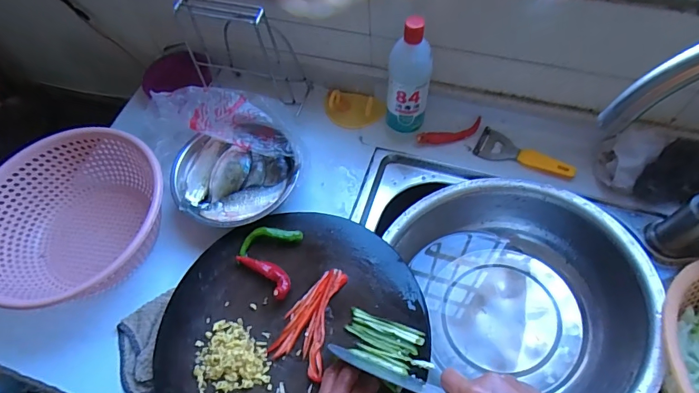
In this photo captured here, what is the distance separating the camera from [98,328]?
572 millimetres

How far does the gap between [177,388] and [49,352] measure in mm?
218

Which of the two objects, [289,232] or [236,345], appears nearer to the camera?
[236,345]

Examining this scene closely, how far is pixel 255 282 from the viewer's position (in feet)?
1.809

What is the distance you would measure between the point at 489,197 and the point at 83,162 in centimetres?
64.3

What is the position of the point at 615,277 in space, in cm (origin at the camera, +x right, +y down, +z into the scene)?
(35.2, 10.7, 55.6)

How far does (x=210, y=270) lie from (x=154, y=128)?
0.272 m

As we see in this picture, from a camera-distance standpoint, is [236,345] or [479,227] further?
[479,227]

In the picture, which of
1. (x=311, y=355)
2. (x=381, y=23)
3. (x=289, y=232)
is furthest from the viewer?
(x=381, y=23)

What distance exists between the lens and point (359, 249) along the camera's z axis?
0.573 metres

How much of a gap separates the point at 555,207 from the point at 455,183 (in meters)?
0.149

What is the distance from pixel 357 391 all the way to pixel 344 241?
7.95 inches

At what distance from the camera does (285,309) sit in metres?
0.539

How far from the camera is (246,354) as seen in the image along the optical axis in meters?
0.504

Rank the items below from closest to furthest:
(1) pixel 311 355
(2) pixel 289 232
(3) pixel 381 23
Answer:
(1) pixel 311 355 → (2) pixel 289 232 → (3) pixel 381 23

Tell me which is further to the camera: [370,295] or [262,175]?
[262,175]

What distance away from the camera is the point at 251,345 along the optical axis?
51.3 centimetres

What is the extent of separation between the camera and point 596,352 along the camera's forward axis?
0.550 metres

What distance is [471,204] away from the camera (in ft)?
2.204

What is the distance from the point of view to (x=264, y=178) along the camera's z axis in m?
0.636

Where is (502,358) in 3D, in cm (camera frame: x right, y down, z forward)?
(21.8, 23.1, 59.9)

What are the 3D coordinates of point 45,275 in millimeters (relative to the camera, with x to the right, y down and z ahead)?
(-428, 111, 592)

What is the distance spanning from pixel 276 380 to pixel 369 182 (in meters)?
0.315
